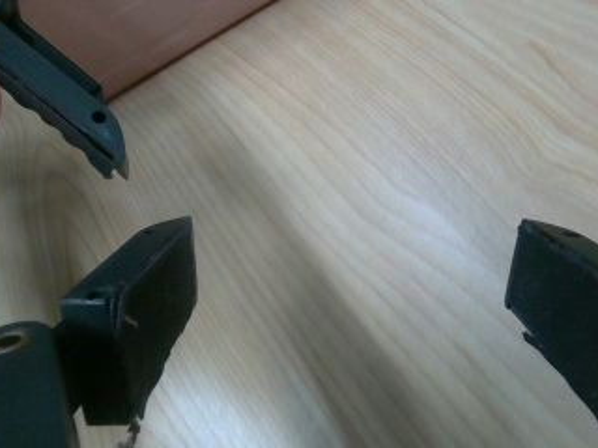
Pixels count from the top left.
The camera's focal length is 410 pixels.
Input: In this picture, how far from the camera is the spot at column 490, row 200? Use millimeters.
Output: Approx. 151 mm
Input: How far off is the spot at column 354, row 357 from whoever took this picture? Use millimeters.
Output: Approx. 135 mm
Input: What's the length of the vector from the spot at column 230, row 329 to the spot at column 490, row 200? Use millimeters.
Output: Approx. 109 mm
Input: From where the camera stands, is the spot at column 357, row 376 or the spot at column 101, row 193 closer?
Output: The spot at column 357, row 376
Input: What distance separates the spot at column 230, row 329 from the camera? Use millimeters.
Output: Approx. 151 mm
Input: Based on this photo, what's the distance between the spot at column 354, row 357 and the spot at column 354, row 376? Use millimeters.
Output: Approx. 6 mm
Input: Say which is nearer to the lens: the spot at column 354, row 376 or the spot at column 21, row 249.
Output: The spot at column 354, row 376
